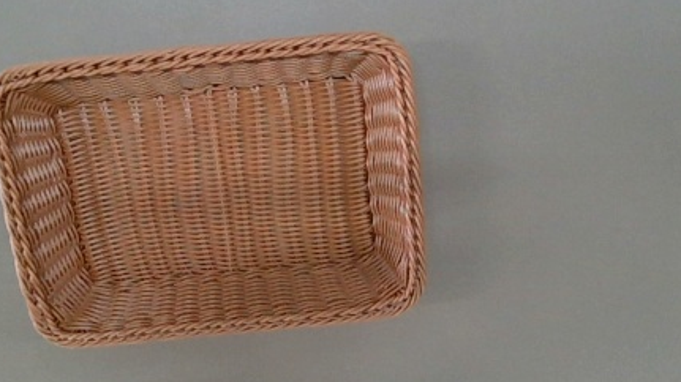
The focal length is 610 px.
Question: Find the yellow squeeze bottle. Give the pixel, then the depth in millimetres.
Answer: This image doesn't seem to have a yellow squeeze bottle in it.

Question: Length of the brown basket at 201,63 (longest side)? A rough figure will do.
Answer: 345 mm

